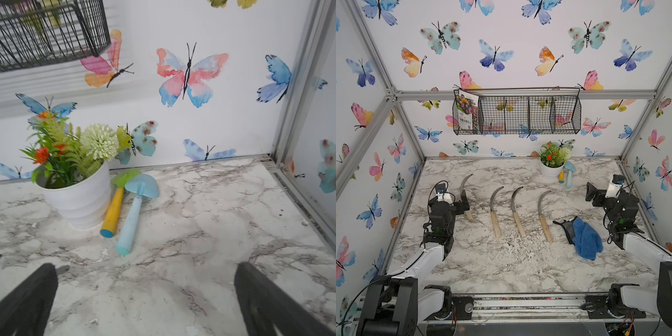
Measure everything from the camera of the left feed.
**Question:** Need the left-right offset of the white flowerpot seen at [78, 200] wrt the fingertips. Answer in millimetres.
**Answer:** 107 mm to the left, approximately.

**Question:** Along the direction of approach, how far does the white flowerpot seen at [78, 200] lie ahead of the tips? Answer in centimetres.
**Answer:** 18.6 cm along the approach axis.

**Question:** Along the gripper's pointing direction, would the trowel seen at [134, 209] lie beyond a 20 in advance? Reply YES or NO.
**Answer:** NO

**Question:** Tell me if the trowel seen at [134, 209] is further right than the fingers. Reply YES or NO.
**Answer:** NO

